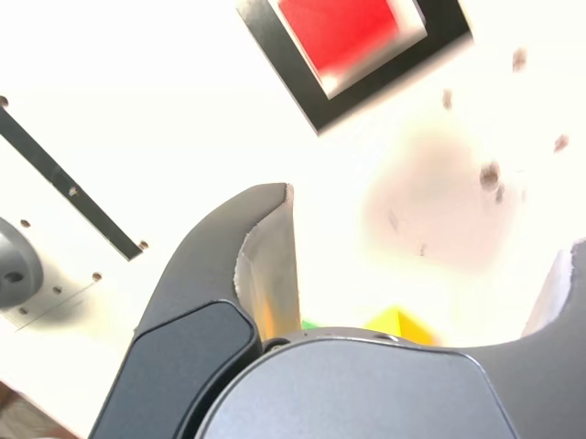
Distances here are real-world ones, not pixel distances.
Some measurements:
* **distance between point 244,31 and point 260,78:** 2.6 cm
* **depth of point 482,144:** 20.9 cm
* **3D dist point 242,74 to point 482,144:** 14.8 cm
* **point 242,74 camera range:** 21.0 cm
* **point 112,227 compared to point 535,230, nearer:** Point 535,230
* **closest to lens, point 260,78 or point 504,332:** Point 260,78
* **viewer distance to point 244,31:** 19.9 cm
